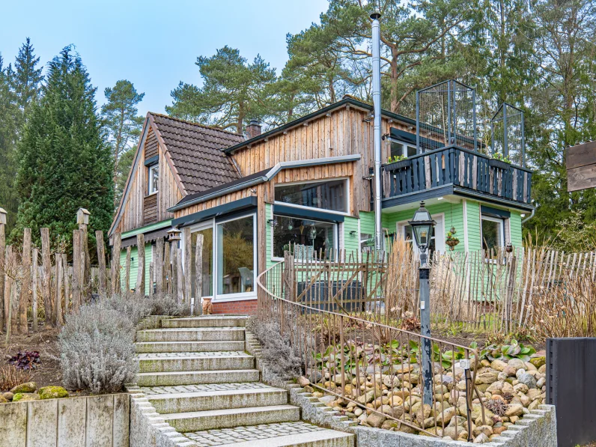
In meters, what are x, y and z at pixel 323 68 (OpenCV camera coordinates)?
(1.16, -6.94, 26.25)

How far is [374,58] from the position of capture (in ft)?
47.8

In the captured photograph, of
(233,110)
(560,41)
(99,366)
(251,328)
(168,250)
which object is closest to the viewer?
(99,366)

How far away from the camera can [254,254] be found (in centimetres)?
1282

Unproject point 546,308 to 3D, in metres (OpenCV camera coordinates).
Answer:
(3.37, 1.15, 7.89)

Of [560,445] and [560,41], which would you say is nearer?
[560,445]

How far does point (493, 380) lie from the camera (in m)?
6.57

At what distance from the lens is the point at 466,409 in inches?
220

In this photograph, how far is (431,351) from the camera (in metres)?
5.90

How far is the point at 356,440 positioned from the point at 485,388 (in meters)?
1.58

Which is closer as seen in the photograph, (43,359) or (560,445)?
(560,445)

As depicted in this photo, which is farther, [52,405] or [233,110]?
[233,110]

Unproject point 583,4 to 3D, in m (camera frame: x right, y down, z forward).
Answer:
(12.19, -9.33, 24.76)

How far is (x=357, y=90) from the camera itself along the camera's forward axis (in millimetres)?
27365

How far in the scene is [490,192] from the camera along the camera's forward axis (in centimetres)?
1450

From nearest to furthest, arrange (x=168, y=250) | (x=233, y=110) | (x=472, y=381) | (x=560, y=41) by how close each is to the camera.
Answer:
(x=472, y=381) → (x=168, y=250) → (x=560, y=41) → (x=233, y=110)

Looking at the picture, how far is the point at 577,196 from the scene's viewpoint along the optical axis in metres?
20.4

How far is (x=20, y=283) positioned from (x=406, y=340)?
5569 mm

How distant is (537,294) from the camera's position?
8236 millimetres

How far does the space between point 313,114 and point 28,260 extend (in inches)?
352

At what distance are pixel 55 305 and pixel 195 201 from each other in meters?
5.94

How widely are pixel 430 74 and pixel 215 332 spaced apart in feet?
57.5

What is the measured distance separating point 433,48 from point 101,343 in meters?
22.7
